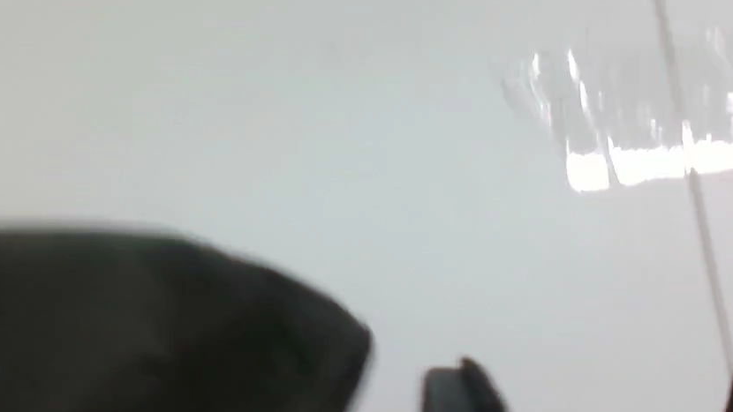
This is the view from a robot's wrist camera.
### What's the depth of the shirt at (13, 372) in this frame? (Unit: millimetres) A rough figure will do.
229 millimeters

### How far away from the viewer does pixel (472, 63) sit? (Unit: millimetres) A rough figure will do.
274 millimeters

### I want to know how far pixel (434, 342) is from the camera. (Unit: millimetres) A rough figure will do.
260 millimeters

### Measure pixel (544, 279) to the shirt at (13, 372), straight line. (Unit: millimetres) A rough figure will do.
169 millimeters

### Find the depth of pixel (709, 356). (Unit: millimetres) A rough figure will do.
278 millimeters

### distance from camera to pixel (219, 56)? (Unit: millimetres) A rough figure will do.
257 millimeters

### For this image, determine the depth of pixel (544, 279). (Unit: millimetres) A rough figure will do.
270 millimeters

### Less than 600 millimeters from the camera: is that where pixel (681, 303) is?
yes

